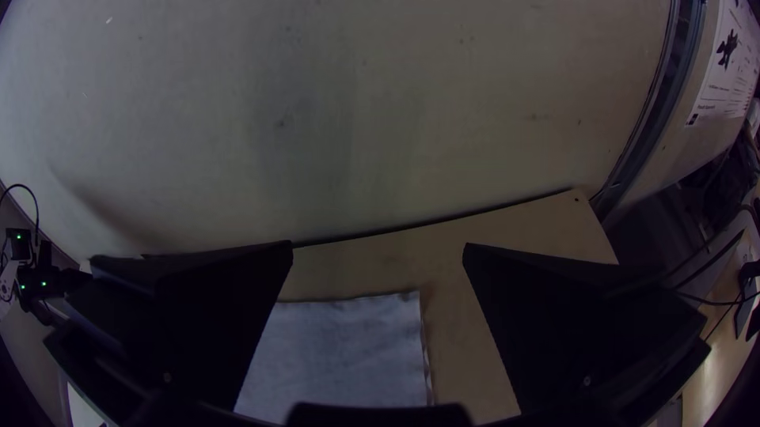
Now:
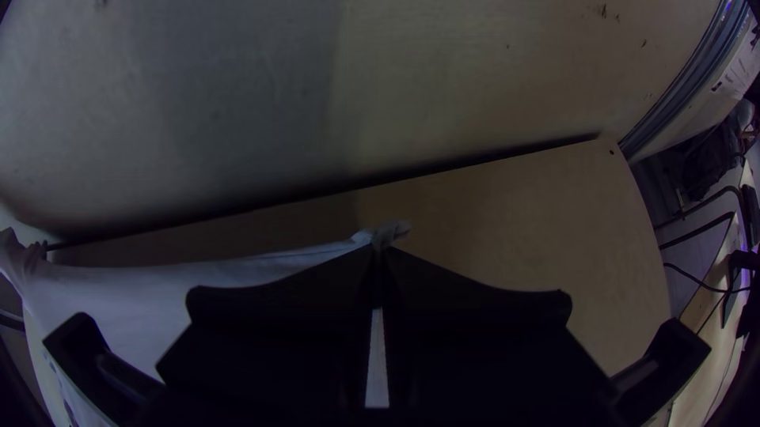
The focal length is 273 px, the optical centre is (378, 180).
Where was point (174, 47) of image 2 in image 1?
[322, 153]
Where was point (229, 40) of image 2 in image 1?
[349, 154]
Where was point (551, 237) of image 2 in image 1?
hidden
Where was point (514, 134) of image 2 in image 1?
[496, 196]
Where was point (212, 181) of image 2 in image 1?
[317, 221]
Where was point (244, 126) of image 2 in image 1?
[347, 191]
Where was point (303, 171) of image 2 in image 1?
[372, 219]
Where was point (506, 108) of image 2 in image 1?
[484, 181]
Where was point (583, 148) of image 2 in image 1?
[551, 199]
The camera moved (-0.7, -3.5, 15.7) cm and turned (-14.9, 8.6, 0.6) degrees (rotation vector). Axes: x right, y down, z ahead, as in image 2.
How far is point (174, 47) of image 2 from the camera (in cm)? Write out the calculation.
In image 1: (322, 153)
Lens distortion: too large to triangulate
Estimated depth ≈ 8.2 cm
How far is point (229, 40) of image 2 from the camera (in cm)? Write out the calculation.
In image 1: (349, 154)
Lens distortion: too large to triangulate
Estimated depth ≈ 9.0 cm
